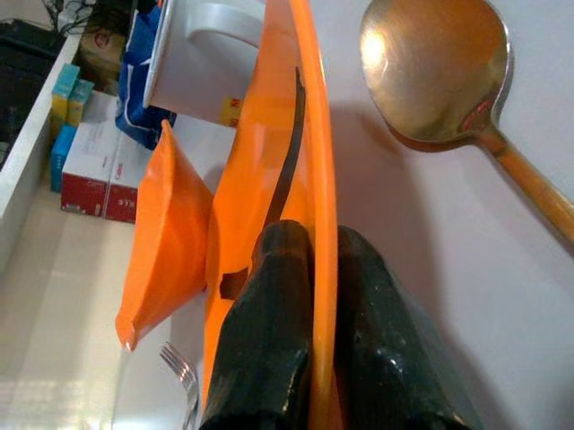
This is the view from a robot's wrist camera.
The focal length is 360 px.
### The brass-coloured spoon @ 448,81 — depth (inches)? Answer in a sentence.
In this image, the depth of the brass-coloured spoon @ 448,81 is roughly 4.0 in.

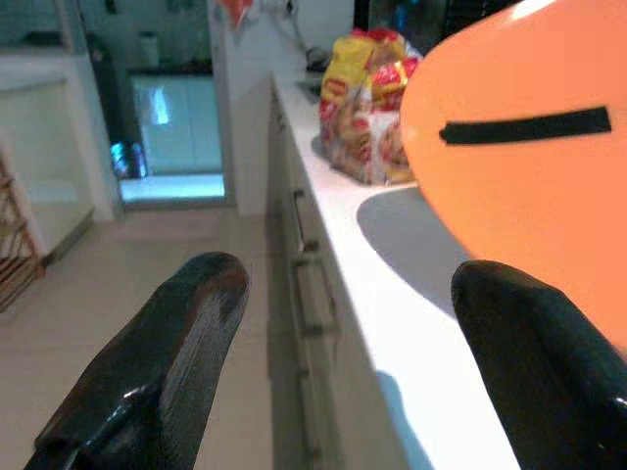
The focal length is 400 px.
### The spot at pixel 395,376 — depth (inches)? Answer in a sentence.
In this image, the depth of the spot at pixel 395,376 is roughly 6.9 in.

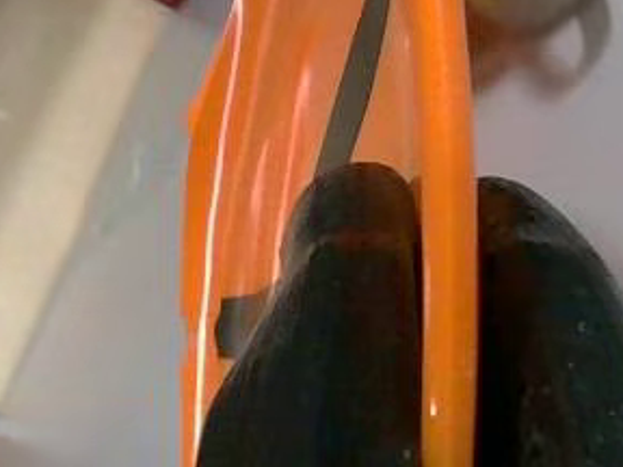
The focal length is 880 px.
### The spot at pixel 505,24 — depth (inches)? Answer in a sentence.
In this image, the depth of the spot at pixel 505,24 is roughly 11.9 in.

